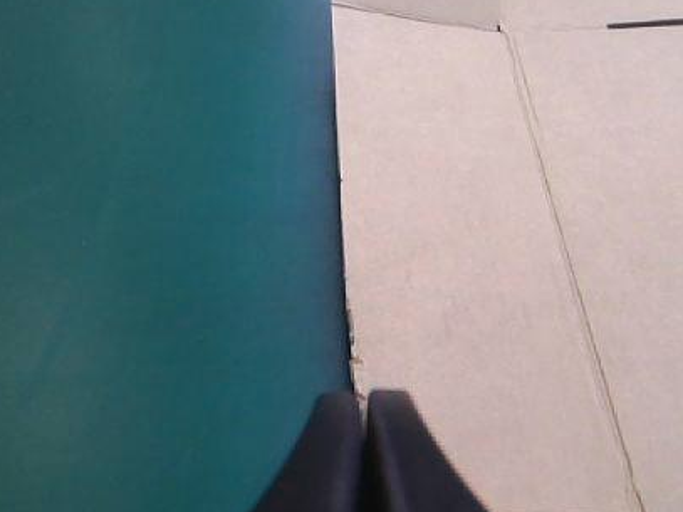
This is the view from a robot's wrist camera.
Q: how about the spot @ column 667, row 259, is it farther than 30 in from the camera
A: no
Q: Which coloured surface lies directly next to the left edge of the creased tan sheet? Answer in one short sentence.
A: A smooth teal surface lies next to its left edge.
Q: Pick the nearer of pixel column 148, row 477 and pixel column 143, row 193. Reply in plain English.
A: Between pixel column 148, row 477 and pixel column 143, row 193, the one more in the foreground is pixel column 148, row 477.
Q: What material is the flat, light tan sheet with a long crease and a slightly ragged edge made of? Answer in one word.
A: Cardboard
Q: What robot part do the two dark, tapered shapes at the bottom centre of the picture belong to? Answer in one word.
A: Gripper
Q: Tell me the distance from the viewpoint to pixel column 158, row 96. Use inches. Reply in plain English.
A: Seen from the camera, pixel column 158, row 96 lies at a depth of 17.8 in.
